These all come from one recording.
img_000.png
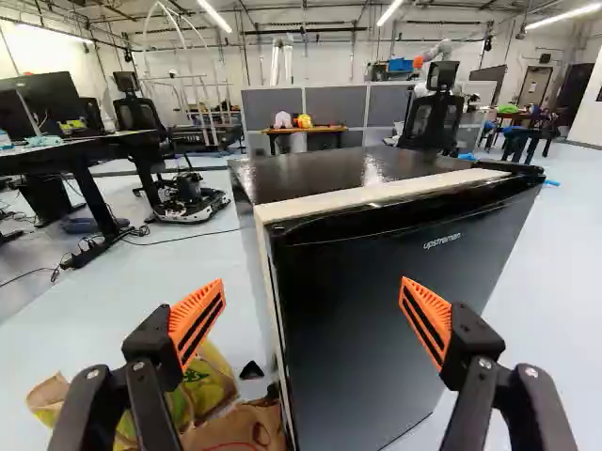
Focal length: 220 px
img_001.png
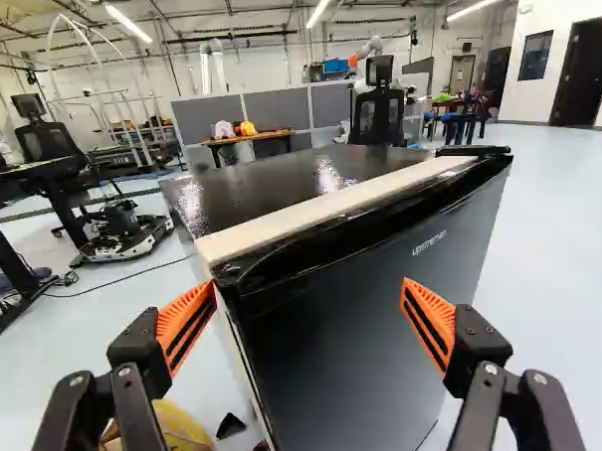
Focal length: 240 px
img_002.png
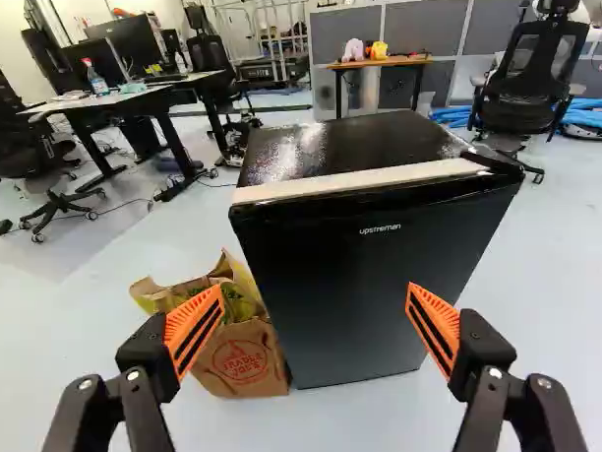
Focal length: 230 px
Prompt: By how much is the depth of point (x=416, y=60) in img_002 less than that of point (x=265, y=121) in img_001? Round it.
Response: 0.6 m

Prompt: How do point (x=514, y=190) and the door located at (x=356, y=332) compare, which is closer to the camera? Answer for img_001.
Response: the door located at (x=356, y=332)

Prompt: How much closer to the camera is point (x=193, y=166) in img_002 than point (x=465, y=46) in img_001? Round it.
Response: 4.1 m

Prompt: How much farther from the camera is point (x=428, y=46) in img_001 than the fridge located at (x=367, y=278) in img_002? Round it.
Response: 6.1 m

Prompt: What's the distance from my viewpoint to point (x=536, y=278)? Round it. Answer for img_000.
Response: about 1.3 m

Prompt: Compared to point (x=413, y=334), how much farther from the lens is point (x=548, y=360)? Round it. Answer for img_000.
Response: about 0.5 m

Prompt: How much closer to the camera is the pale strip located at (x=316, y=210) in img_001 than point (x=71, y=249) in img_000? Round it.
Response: 1.4 m

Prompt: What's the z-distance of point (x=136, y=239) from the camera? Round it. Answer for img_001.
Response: about 1.9 m

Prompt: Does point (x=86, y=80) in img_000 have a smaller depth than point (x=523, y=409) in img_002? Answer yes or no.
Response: no

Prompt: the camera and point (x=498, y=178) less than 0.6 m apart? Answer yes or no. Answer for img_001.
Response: yes

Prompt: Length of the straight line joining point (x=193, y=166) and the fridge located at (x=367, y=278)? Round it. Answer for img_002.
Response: about 2.2 m

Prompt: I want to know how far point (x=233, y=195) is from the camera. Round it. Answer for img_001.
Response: about 0.3 m

